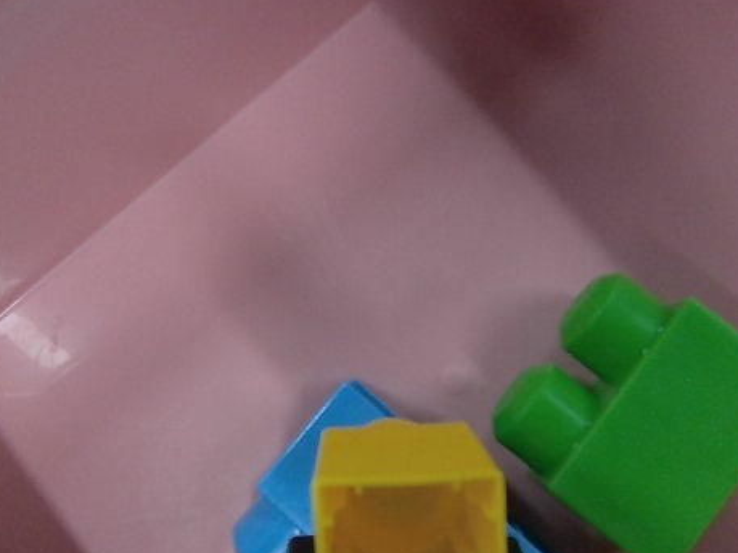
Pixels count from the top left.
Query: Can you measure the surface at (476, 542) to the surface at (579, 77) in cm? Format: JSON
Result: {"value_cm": 16.5}
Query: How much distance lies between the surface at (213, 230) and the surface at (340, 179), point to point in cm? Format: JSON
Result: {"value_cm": 4.5}
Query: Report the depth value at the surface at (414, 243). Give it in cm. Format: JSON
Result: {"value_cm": 24.2}
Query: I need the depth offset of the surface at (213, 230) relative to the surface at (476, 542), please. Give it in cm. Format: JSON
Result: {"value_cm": 10.9}
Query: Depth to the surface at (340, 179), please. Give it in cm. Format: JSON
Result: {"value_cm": 24.6}
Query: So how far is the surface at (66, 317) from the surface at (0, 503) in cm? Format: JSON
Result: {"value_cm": 6.4}
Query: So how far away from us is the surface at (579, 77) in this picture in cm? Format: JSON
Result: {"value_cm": 24.6}
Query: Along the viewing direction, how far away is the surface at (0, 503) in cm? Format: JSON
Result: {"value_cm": 23.7}
